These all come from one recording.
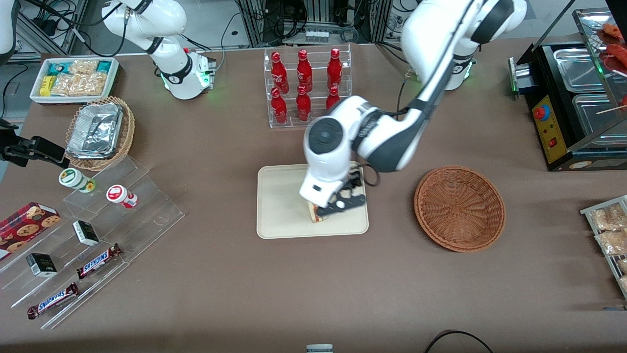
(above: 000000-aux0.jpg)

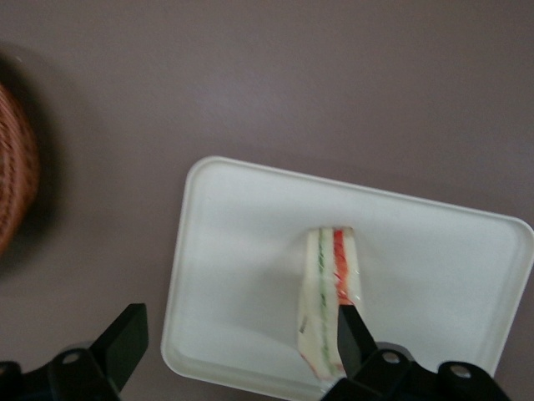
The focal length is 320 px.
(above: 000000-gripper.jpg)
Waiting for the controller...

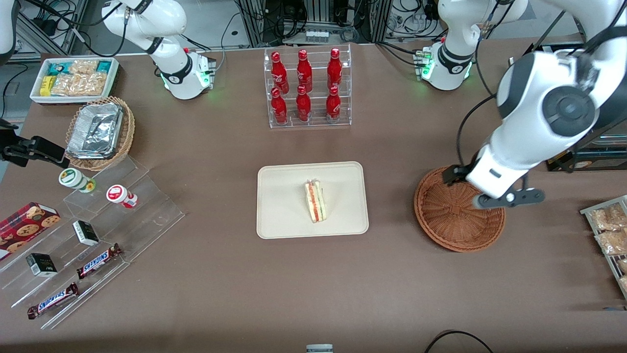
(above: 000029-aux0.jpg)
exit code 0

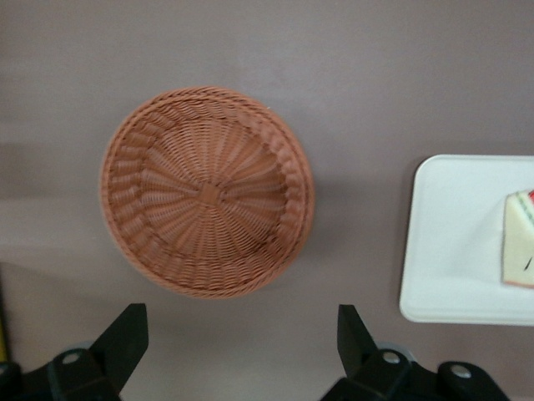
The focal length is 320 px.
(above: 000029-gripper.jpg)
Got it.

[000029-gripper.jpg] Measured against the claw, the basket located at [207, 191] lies left.
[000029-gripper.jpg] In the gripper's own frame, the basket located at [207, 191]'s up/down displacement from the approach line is 1.9 cm up.
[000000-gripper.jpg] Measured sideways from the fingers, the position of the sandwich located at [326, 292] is 6.8 cm right.
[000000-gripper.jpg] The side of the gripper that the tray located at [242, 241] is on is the left.
